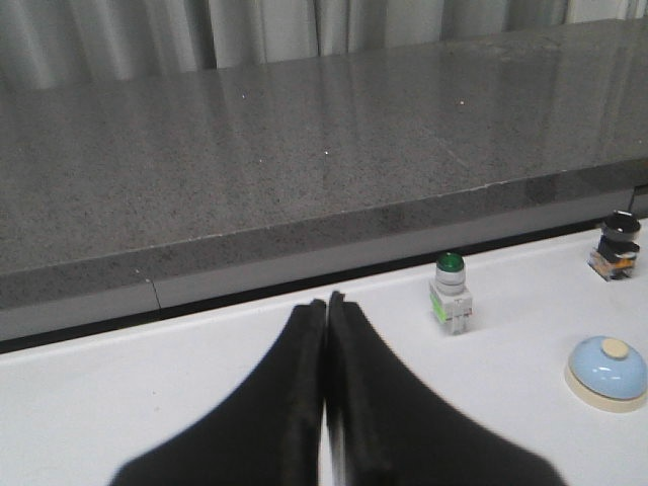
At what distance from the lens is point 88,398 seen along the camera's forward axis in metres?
0.46

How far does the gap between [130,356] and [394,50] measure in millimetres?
831

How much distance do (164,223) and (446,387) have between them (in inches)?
12.74

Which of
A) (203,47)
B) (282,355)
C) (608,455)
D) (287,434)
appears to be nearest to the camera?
(287,434)

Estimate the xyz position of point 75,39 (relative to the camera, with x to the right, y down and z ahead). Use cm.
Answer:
(-47.6, -34.4, 95.5)

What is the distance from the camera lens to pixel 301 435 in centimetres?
6.9

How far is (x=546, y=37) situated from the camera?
1.04 meters

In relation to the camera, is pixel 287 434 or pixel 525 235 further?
pixel 525 235

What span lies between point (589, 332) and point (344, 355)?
0.47 meters

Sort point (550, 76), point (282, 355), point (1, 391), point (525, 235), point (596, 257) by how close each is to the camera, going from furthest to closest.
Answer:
point (550, 76), point (525, 235), point (596, 257), point (1, 391), point (282, 355)

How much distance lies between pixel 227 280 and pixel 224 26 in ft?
2.06

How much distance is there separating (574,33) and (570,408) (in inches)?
35.42

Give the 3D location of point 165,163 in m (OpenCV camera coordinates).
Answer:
(-0.209, -0.075, 0.654)

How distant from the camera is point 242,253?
0.52 m

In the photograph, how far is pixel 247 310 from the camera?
1.793 feet

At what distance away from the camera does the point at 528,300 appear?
52.8cm

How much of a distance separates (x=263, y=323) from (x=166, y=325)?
0.346ft

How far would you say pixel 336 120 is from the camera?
2.447 ft

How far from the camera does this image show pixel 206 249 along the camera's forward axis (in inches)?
19.90

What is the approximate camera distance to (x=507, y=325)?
0.50 meters

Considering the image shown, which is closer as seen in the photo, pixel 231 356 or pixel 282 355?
pixel 282 355

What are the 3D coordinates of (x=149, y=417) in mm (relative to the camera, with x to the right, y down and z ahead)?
(-154, 172, 438)

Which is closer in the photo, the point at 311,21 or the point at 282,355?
the point at 282,355
